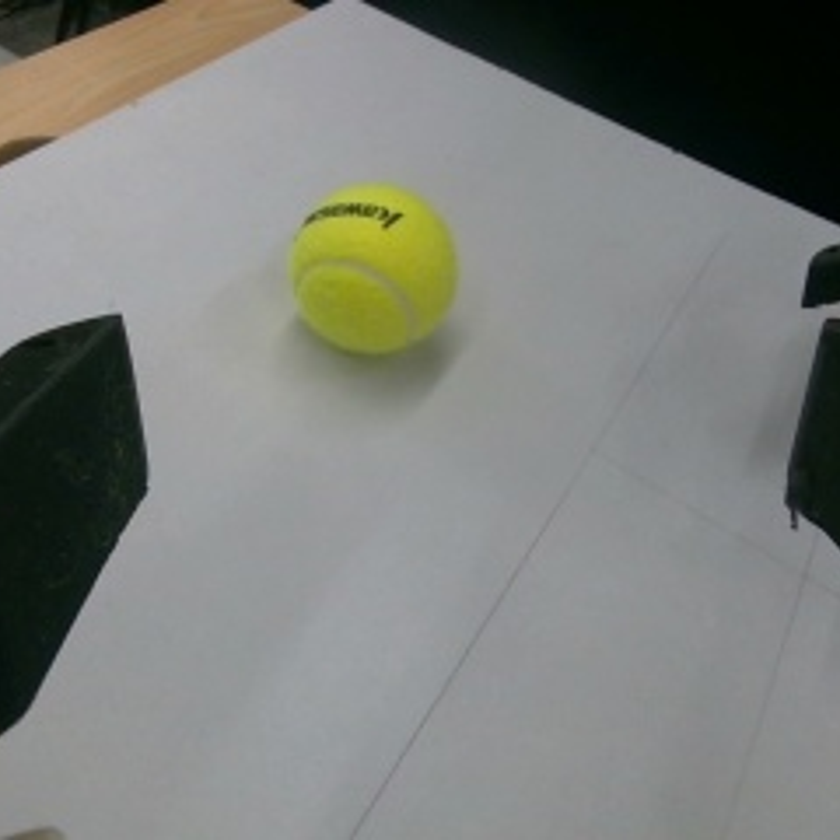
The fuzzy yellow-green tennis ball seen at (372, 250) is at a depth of 0.27 m.
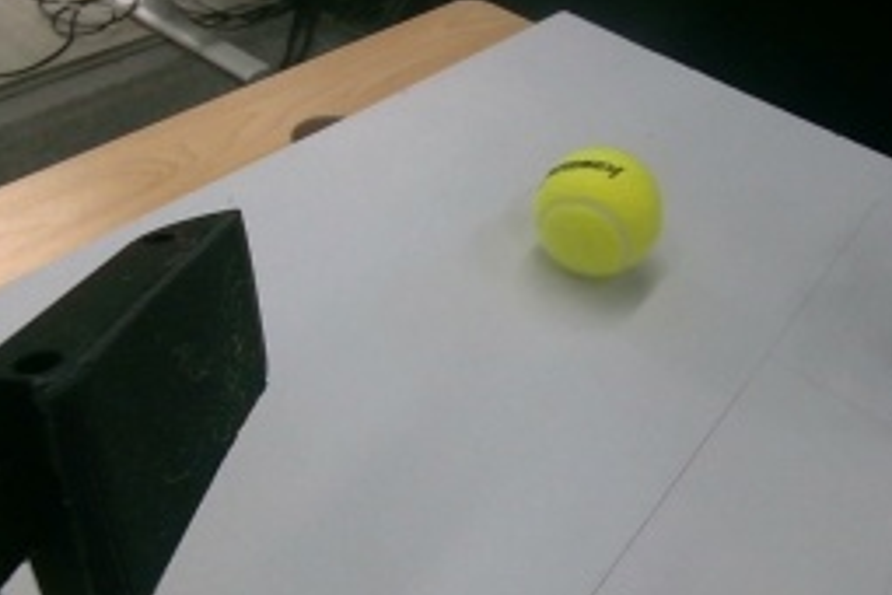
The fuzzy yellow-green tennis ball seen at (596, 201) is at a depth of 0.37 m.
